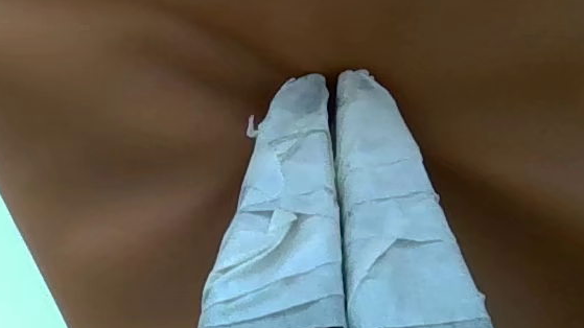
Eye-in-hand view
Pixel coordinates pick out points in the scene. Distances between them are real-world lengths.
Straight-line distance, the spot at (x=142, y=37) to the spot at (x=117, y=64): 0.009 m.
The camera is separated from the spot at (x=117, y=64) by 0.157 m.
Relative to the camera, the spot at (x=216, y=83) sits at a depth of 0.163 m.
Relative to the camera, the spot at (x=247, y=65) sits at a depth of 0.163 m.
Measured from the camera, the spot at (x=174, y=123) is 0.160 m away.
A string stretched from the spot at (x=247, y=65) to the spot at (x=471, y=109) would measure 0.053 m.
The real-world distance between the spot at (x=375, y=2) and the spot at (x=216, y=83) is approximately 0.041 m.
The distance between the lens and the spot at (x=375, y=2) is 0.155 m.
